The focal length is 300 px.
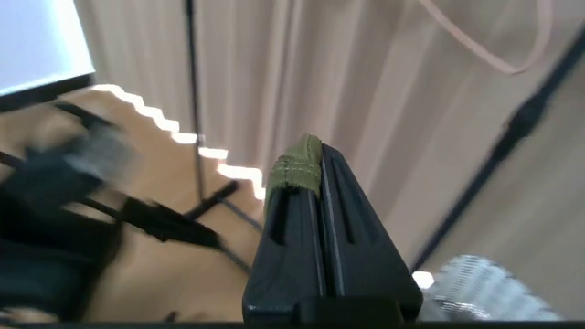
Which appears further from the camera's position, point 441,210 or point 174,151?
point 174,151

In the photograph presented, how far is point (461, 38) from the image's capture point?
2.027 ft

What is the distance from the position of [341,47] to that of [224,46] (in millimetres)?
396

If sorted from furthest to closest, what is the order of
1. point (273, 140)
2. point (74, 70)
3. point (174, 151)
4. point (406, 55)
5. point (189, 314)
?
point (74, 70) > point (174, 151) > point (273, 140) > point (189, 314) > point (406, 55)

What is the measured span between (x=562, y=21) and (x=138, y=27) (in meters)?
1.223

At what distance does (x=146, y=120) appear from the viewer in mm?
1435

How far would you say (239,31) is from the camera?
885 millimetres

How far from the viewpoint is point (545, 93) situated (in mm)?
546

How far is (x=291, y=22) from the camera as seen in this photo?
788 millimetres

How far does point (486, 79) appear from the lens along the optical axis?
633 millimetres

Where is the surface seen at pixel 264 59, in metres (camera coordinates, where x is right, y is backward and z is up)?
(-0.083, -0.892, 0.319)

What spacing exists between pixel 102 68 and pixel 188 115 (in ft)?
1.746

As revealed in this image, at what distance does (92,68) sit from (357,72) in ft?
4.330

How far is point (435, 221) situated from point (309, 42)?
0.635 meters

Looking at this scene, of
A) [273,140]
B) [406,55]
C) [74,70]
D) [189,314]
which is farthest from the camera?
[74,70]

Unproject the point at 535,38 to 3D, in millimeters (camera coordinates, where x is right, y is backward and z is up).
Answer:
(456, -558, 241)

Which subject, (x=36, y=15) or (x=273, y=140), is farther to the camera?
(x=36, y=15)

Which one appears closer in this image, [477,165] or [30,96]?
[477,165]

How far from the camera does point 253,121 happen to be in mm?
1056

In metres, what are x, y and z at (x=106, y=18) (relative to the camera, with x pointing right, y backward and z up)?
(-0.733, -1.162, 0.583)

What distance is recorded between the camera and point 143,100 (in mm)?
1343

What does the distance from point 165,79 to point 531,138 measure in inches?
47.22

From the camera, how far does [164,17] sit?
1008mm
